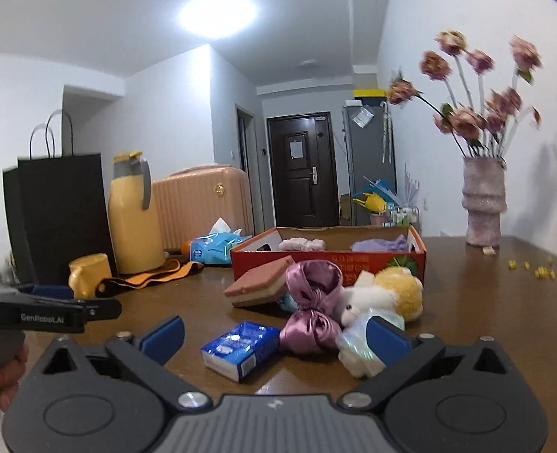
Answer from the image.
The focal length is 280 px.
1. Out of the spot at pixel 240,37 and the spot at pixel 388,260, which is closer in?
spot at pixel 388,260
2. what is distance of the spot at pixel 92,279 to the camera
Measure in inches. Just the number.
18.8
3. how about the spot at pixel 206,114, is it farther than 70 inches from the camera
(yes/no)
Yes
